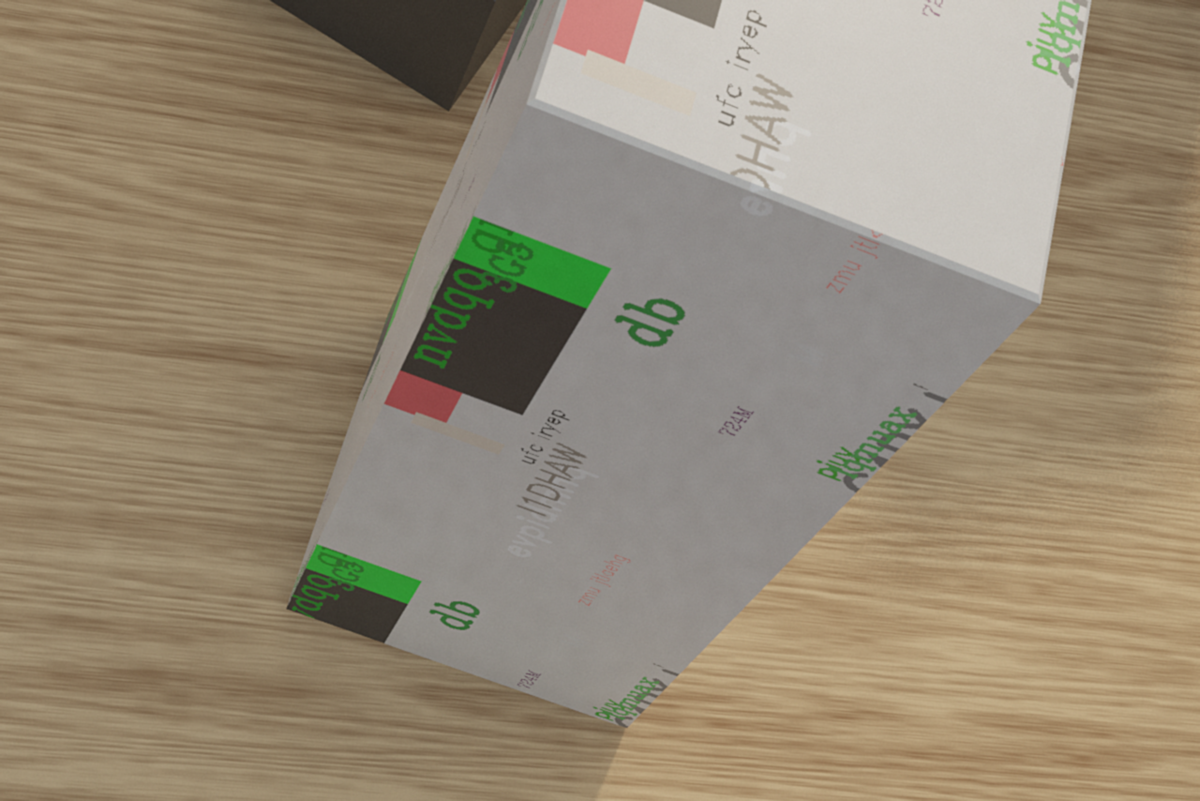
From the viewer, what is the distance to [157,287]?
0.472 metres

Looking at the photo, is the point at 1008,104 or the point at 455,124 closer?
the point at 1008,104

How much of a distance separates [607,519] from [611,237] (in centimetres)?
8.4

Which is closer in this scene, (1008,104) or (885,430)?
(1008,104)

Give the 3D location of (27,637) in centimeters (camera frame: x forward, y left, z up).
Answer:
(43.2, 11.1, -4.6)

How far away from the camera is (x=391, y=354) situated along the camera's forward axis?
40.3 centimetres

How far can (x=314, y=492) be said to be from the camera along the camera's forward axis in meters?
0.462

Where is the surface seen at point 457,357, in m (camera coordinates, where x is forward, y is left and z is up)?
(0.348, 0.022, 0.007)

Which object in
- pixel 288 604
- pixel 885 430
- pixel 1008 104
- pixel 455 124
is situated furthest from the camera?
pixel 455 124

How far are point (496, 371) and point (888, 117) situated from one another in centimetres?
7.9

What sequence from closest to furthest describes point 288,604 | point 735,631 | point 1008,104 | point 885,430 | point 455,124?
point 1008,104, point 885,430, point 288,604, point 735,631, point 455,124

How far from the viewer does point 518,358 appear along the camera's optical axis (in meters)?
0.344

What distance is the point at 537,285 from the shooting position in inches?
12.81

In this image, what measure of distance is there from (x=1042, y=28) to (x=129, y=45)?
0.244m

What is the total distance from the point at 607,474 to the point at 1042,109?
0.321 ft

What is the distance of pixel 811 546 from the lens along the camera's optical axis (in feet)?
1.612

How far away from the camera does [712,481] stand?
14.27 inches

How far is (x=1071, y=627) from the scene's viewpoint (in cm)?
50.2

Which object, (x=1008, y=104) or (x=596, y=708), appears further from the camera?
(x=596, y=708)

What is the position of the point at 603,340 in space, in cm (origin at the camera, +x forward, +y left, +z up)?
(33.4, 0.0, 0.9)

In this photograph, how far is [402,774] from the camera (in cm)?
44.2

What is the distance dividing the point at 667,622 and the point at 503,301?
10.1 centimetres

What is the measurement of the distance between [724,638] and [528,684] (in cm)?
4.8
